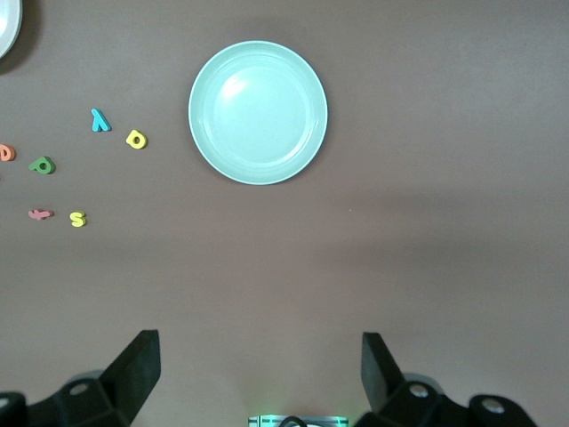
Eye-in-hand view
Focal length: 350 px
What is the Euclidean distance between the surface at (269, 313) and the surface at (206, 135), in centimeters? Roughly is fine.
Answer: Looks like 32 cm.
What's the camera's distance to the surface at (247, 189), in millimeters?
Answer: Depth: 549 mm.
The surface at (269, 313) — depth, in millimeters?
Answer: 612 mm, roughly.
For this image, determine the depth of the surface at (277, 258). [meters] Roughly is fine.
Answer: Somewhere near 0.58 m.
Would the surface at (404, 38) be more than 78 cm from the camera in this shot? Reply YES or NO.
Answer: NO
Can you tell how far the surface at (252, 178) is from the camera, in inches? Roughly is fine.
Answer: About 21 in from the camera.
